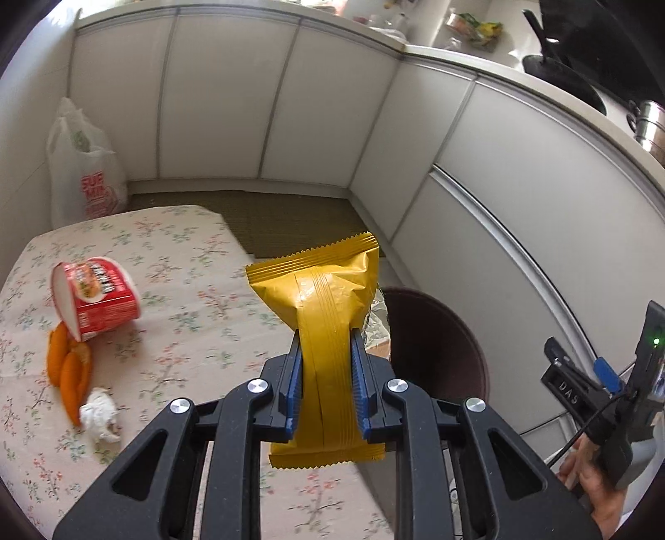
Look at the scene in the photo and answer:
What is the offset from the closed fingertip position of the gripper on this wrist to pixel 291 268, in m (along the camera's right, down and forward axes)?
(-0.019, -0.038, 0.006)

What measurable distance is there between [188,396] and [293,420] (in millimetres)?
224

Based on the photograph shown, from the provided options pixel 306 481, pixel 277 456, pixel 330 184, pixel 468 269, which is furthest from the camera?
pixel 330 184

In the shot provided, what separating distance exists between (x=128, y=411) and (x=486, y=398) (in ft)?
1.519

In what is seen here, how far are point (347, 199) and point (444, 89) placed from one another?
0.689 m

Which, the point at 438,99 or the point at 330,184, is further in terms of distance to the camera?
the point at 330,184

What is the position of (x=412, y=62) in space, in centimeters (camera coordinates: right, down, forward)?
(30.0, -75.8, 63.8)

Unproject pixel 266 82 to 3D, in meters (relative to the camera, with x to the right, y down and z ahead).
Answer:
(-0.200, -0.630, 0.649)

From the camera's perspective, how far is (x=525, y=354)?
16.67 inches

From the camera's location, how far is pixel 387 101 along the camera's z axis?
0.796 meters

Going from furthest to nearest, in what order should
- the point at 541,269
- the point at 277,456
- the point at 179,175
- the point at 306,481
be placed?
the point at 179,175
the point at 541,269
the point at 306,481
the point at 277,456

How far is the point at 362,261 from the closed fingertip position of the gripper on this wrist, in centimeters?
4.6

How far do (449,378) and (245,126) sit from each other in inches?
36.69

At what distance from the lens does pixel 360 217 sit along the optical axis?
110.3 cm

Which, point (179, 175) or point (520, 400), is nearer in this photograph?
point (520, 400)

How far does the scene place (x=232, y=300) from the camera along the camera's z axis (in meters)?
0.329

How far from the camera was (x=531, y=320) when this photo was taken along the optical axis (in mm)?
418

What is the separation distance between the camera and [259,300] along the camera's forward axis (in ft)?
1.134

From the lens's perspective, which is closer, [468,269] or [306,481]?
[306,481]

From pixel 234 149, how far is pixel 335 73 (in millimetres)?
455

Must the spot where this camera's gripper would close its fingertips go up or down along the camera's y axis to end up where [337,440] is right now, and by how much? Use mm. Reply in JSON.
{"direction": "down", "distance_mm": 37}

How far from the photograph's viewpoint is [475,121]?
495 millimetres

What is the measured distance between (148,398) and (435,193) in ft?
2.543

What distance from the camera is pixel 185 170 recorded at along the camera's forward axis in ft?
2.569

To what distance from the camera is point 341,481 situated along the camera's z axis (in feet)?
0.677

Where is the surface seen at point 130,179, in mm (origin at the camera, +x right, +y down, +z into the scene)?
(-738, -358, 696)

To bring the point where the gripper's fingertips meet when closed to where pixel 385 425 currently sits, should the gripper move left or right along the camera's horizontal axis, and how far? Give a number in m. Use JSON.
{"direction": "right", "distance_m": 0.017}
